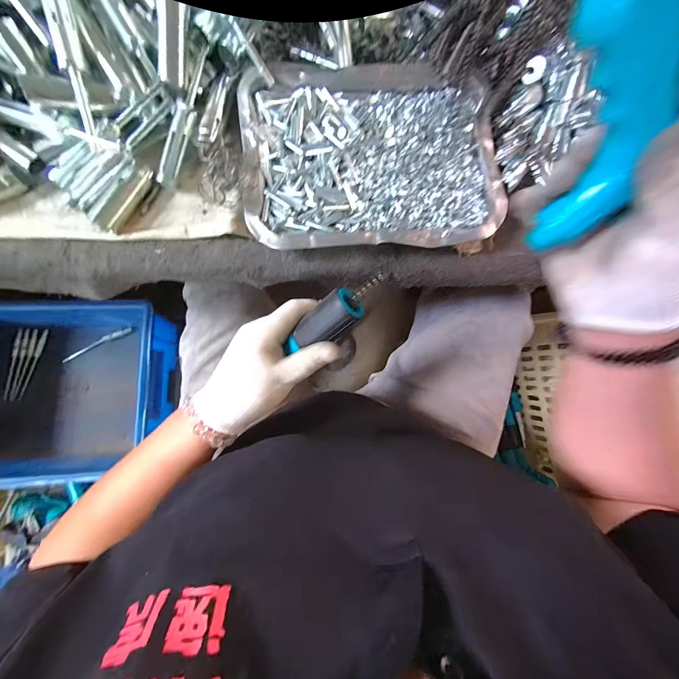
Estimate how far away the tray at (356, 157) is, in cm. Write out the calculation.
Endpoints: (243, 157), (495, 157)
Physical size ≈ 25.6 cm
Apparent size = 495 - 243 = 252 px
Focal length ≈ 290 px
Depth = focal length × physical size / apparent size = 290 × 25.6 / 252 = 29.5 cm
